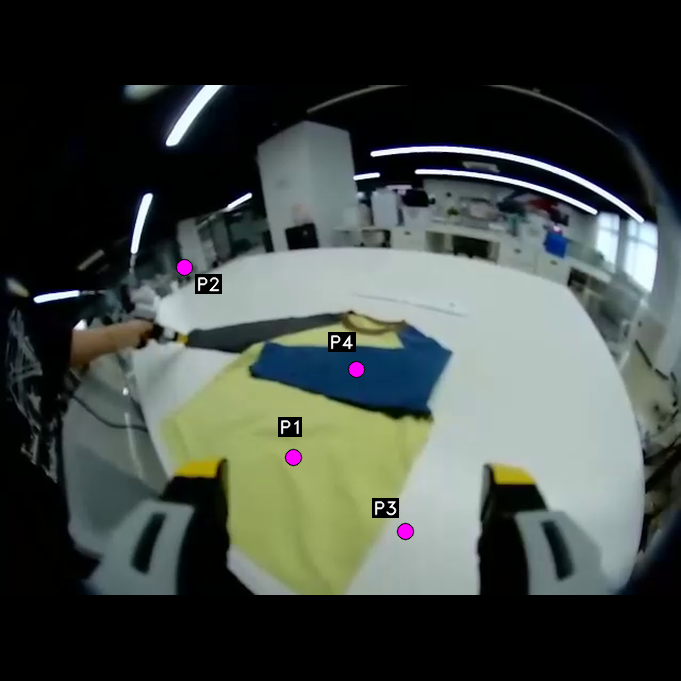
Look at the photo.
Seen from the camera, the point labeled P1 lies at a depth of 9.2 in.
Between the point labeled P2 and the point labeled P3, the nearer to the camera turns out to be the point labeled P3.
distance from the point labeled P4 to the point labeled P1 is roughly 6.3 in
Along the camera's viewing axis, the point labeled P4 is 13.2 in out.
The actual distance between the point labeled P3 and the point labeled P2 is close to 240.4 in.
